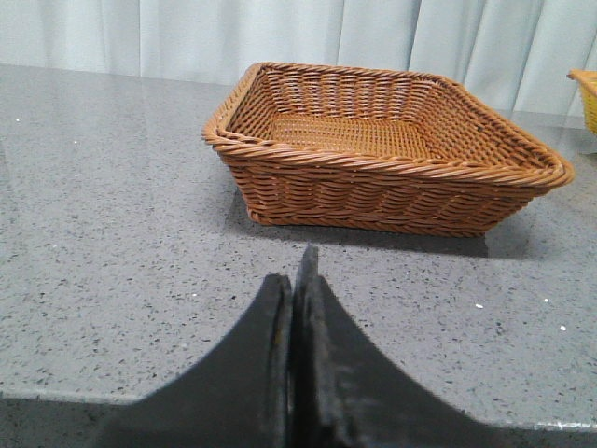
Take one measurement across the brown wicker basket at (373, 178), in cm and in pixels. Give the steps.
Real span ≈ 23.8 cm
Opposite edges: (204, 139), (568, 162)
Span in the image = √((568 − 204)² + (162 − 139)²) = 365 px
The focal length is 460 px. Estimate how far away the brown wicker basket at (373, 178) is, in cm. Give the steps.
Depth = focal length × real span / span in the image = 460 × 23.8 / 365 = 30.0 cm
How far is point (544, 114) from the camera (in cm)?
76.9
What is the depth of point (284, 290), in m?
0.11
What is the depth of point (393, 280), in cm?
27.7
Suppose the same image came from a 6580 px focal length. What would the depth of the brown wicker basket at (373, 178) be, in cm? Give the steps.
Depth = focal length × real span / span in the image = 6580 × 23.8 / 365 = 429.1 cm
